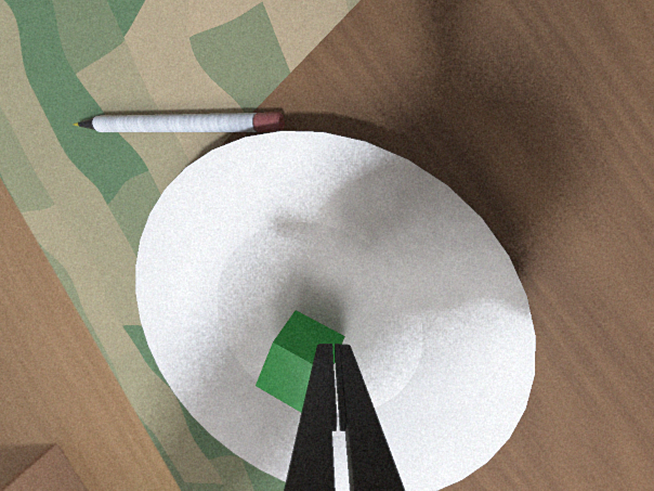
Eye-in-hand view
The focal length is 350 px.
Is the gripper's aim off the cube by no more than 5 cm? Yes or no? yes
Can you tell me the distance from the gripper's fingers to the pen (centimeters)? Use a full sentence. Measured at the fingertips, my distance to the pen is 12.9 cm.
Do I correct left or right to get aligned with the spot at (378, 210)? Use a full sentence. In this image, the spot at (378, 210) sits on the gripper's right.
